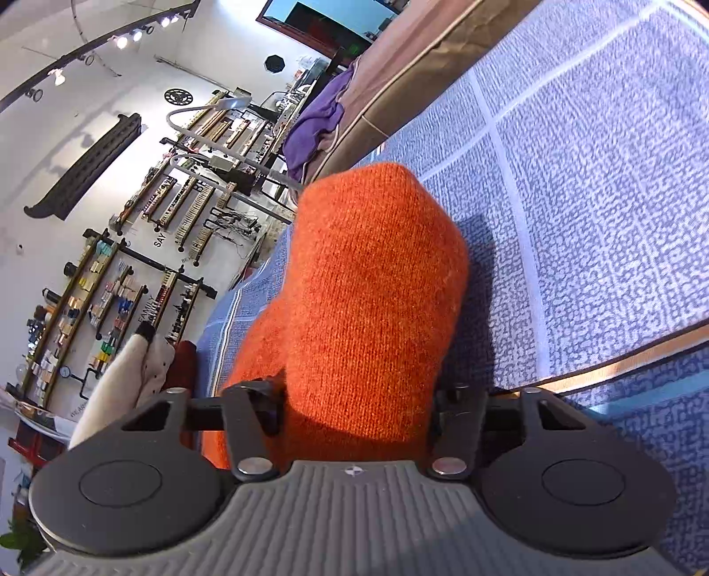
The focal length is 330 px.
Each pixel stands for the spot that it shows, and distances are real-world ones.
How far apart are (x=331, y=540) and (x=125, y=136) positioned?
4107 mm

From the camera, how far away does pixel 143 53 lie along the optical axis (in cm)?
335.3

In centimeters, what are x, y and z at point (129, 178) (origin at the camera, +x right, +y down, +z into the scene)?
(-230.1, -114.1, 265.9)

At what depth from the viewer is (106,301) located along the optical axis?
2.084 m

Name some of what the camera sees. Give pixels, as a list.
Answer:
- orange sweater (368, 288)

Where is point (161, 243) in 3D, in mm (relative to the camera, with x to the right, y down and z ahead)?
(-1745, -417, 2598)

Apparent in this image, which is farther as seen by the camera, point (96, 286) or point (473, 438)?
point (96, 286)

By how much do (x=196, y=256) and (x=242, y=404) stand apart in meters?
3.009

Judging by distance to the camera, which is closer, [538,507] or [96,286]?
[538,507]

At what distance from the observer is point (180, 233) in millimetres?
2749

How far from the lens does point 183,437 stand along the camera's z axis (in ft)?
0.205

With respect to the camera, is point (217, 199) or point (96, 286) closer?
point (96, 286)

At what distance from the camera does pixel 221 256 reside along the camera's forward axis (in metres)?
2.888

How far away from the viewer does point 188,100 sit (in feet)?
11.636

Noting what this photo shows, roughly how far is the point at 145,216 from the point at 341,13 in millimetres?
3639

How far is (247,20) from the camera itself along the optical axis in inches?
128.12

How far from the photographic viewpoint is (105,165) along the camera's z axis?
2.527 metres

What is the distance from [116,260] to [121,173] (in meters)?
1.086
